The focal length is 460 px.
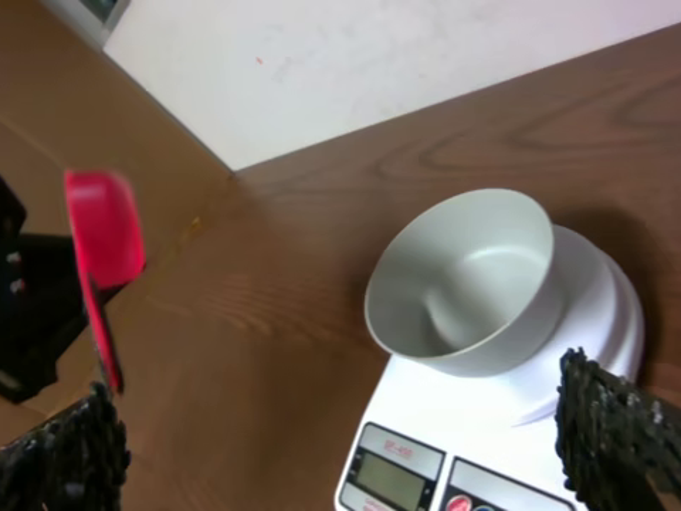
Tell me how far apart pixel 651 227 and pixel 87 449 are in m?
0.33

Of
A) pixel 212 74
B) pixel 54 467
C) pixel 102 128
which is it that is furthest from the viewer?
pixel 102 128

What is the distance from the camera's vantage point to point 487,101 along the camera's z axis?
521 mm

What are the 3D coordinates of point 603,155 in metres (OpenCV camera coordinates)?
(0.204, -0.078, 0.363)

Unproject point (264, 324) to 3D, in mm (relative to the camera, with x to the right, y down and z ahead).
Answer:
(-89, 80, 535)

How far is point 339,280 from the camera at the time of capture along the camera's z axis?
1.610 ft

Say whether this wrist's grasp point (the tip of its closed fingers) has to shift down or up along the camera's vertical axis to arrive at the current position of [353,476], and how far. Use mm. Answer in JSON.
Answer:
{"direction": "down", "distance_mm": 112}

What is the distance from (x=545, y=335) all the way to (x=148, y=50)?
833 millimetres

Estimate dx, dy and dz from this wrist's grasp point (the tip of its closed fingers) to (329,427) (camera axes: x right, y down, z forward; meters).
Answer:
(-0.005, 0.104, 0.275)

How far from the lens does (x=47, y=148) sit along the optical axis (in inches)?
32.25

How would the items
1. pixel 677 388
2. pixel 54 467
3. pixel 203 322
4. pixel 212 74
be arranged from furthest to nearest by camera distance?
pixel 212 74 → pixel 203 322 → pixel 677 388 → pixel 54 467

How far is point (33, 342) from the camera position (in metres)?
0.23

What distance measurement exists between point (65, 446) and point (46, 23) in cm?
100.4

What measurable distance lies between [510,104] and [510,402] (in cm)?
34.9

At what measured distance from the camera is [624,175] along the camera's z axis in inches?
13.34

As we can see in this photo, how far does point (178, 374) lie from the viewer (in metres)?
0.60

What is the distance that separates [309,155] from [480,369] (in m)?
0.59

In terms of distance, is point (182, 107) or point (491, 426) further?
point (182, 107)

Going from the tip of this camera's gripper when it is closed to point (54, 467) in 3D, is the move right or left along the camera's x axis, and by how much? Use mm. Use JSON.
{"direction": "left", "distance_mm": 44}

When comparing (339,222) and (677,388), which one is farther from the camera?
(339,222)

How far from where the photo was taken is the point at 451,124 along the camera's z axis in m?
0.54

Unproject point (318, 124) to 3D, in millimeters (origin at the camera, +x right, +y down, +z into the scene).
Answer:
(-37, -214, 749)

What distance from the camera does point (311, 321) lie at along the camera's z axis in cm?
47.9

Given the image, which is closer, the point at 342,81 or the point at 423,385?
the point at 423,385

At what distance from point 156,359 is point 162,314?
0.12 metres

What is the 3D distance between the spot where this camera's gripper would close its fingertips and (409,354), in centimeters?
17.8

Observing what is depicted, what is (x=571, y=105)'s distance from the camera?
42.4 cm
